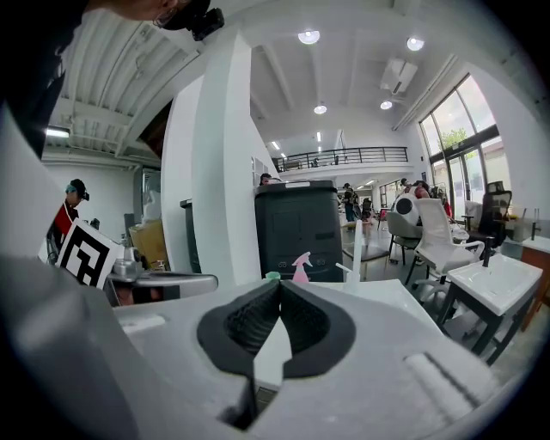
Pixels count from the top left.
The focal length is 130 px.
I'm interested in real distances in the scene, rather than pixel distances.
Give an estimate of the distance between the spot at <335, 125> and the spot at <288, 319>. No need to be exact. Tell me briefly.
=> About 6.9 meters apart.
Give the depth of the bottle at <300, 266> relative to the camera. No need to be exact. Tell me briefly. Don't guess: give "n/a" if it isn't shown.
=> It's about 0.5 meters away.
